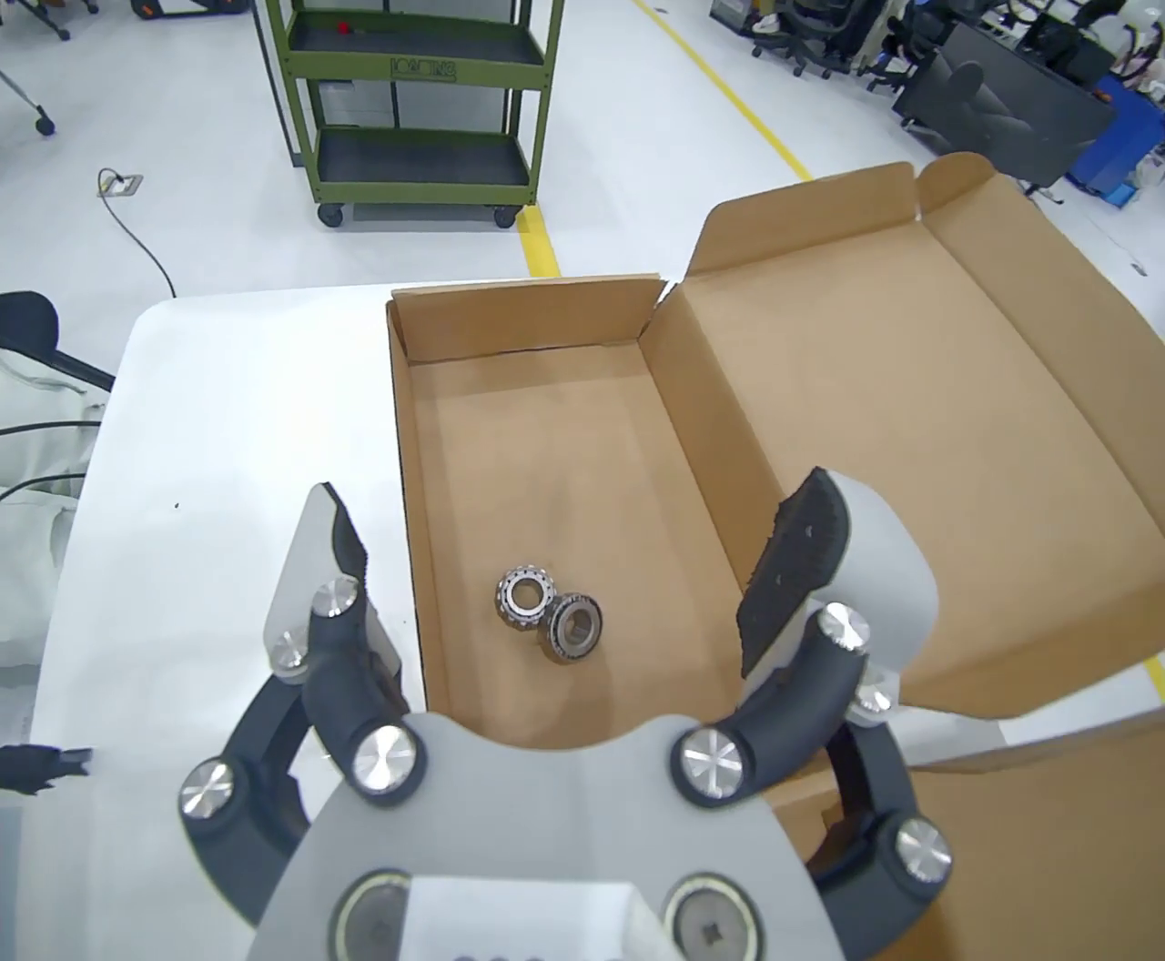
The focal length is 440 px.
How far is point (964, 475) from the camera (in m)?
0.247
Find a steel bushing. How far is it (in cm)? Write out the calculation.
Location: (523, 599)
Edge pixels: (507, 623), (540, 567)
Size in the image = √((540 − 507)² + (623 − 567)²) = 65 px
Actual size ≈ 3.7 cm
Distance = focal length × actual size ÷ size in the image = 440 × 3.7 ÷ 65 = 25.0 cm
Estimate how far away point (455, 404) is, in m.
0.332
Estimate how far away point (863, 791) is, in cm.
7.0
